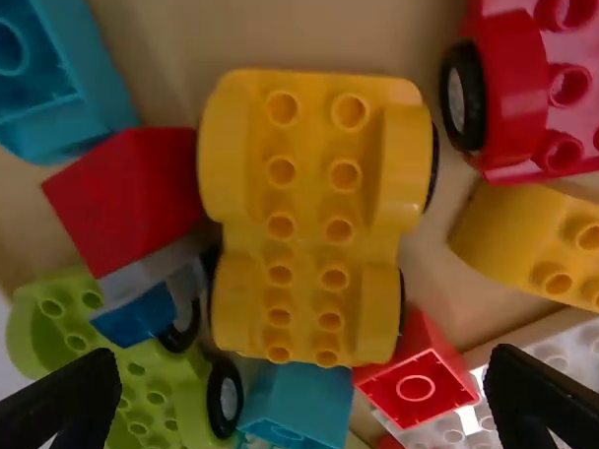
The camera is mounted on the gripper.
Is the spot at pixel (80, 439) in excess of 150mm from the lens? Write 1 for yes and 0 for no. 0
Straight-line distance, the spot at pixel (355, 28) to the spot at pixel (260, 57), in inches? 1.1in or so.
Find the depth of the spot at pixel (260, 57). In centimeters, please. Somewhere near 11.2cm.
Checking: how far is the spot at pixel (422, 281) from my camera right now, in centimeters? 14.4cm or so.
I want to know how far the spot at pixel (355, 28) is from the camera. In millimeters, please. Somewhere near 107mm.
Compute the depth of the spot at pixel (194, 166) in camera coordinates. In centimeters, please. Around 11.4cm.
